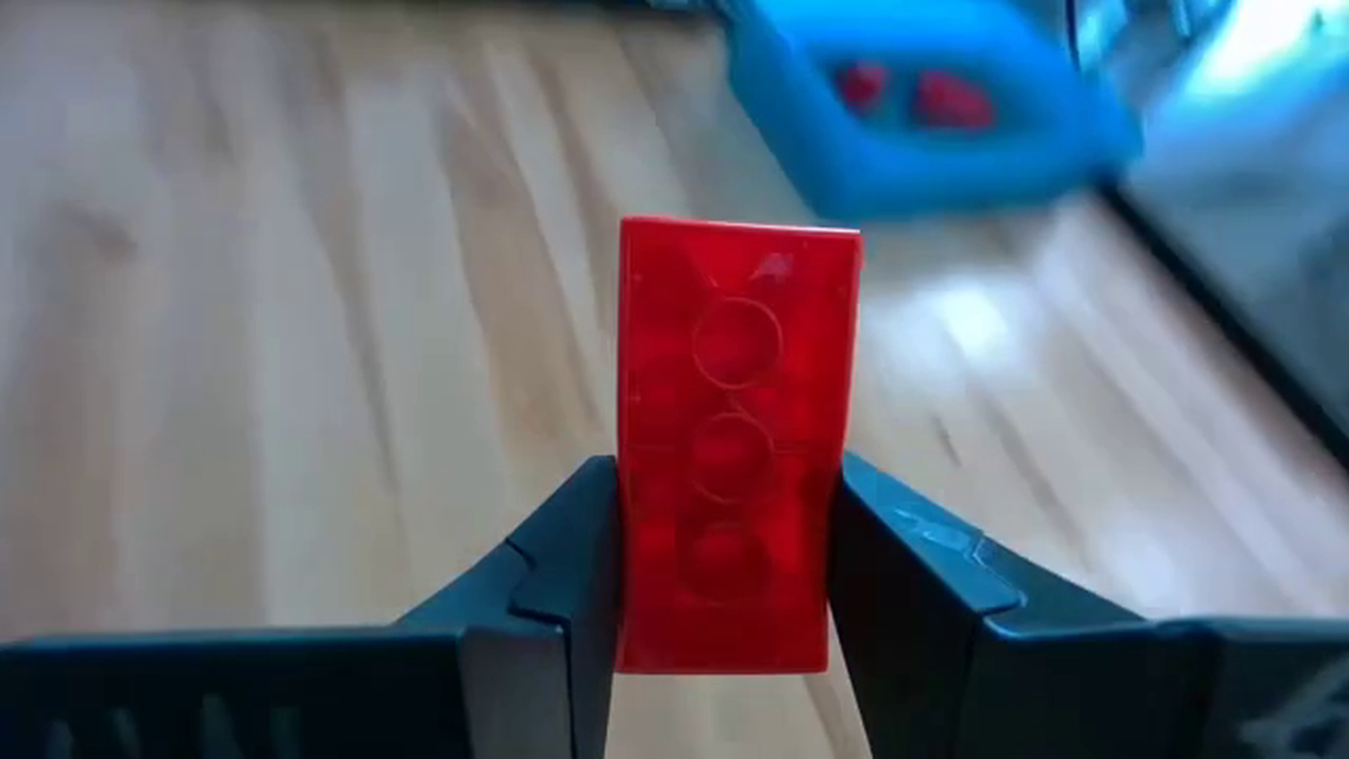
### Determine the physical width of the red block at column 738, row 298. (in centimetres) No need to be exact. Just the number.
3

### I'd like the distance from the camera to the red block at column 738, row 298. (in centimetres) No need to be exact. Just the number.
9

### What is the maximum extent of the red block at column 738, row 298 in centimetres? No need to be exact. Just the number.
6

